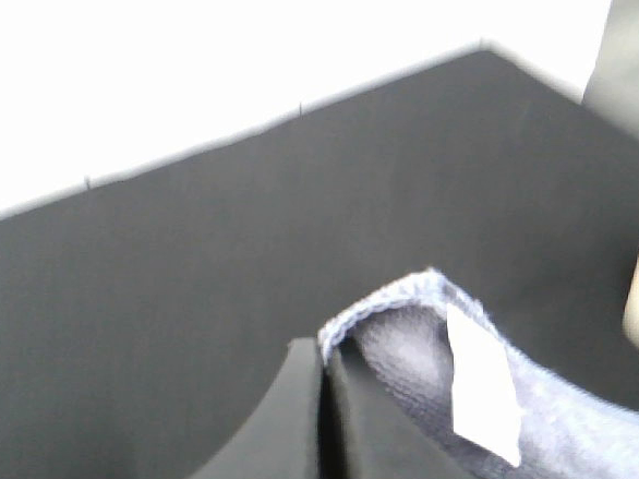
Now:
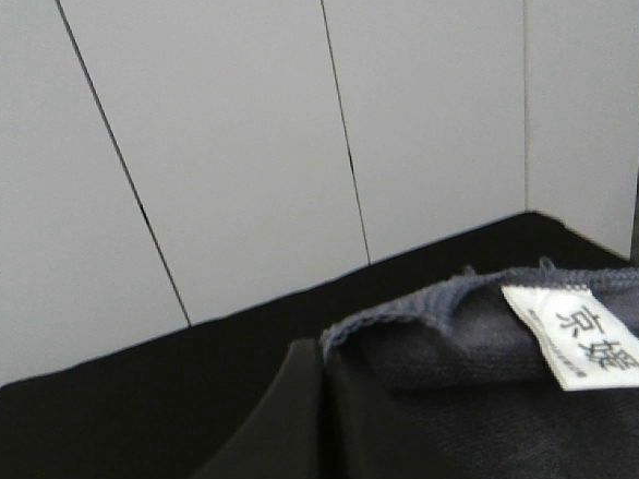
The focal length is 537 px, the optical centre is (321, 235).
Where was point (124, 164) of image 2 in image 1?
out of view
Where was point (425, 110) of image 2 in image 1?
out of view
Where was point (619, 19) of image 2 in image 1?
out of view
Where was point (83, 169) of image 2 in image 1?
out of view
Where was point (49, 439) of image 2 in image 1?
out of view
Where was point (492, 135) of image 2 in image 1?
out of view
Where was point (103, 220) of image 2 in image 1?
out of view
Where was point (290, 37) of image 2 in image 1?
out of view
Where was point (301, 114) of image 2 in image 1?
out of view
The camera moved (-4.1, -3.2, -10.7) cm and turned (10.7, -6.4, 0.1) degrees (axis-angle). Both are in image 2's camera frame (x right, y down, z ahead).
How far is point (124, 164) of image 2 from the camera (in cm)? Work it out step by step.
In image 1: out of view, so can't triangulate
Depth by eye ≈ 73.2 cm
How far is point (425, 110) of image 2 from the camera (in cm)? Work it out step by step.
In image 1: out of view, so can't triangulate
Depth by eye ≈ 83.3 cm
